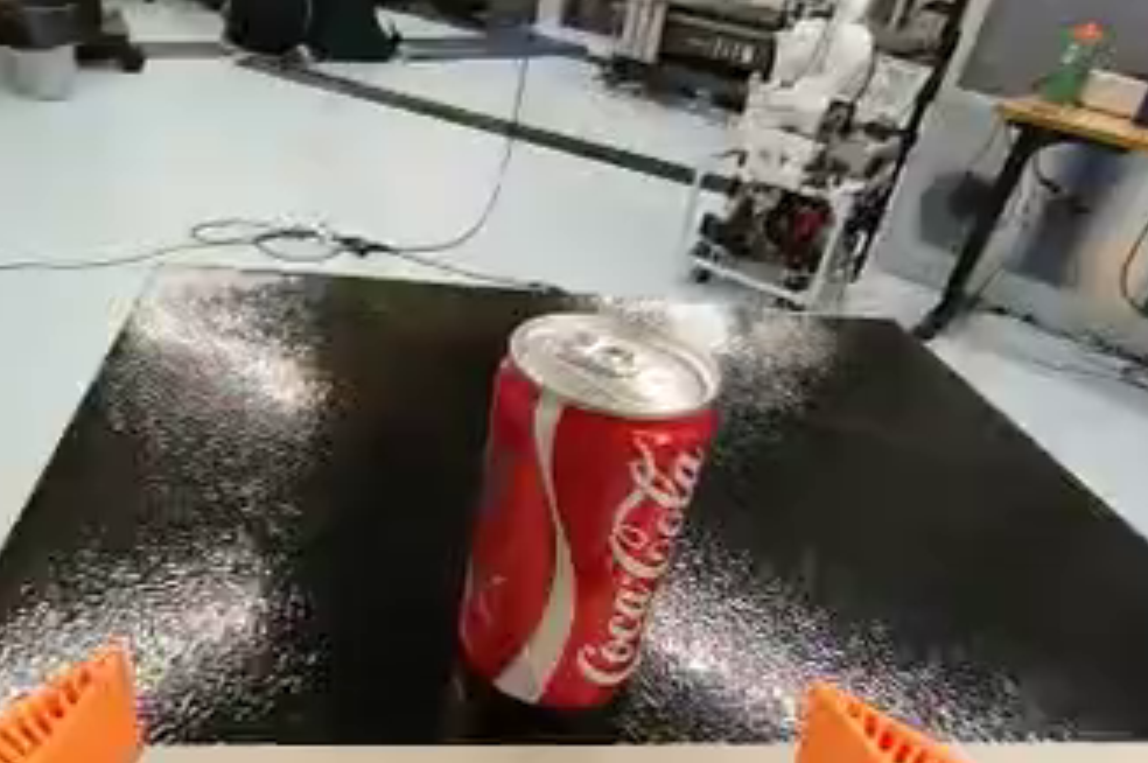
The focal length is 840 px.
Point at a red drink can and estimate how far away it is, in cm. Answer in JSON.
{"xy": [586, 523], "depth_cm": 21.1}
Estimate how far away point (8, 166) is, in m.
2.912
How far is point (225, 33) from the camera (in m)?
5.313
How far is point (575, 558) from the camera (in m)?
0.217
